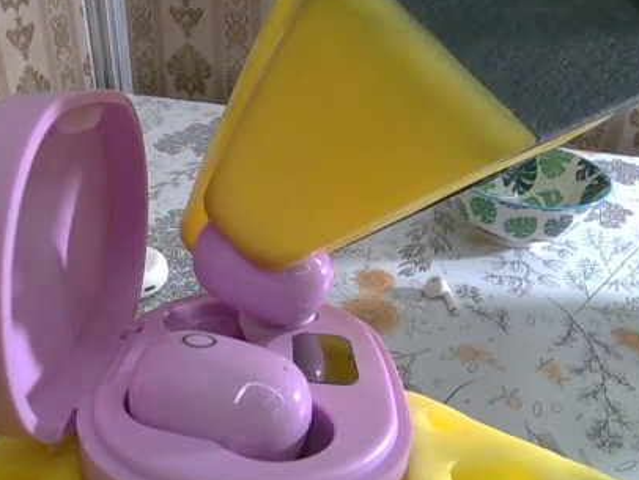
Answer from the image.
longest side of the seated earbud at <235, 394> ... 0.8 inches
the seated earbud at <235, 394> distance from lens ... 2.5 inches
range the lilac charging case at <38, 336> to the leaf-patterned bowl at <550, 192> ... 20.2 inches
estimated depth of the leaf-patterned bowl ... 19.9 inches
the lilac charging case depth value ... 3.1 inches
